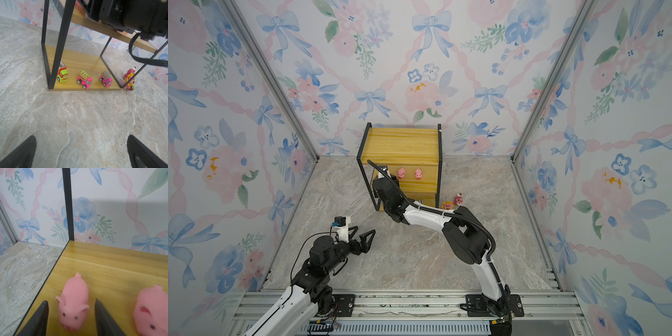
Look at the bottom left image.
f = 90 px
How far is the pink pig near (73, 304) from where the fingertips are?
0.7 inches
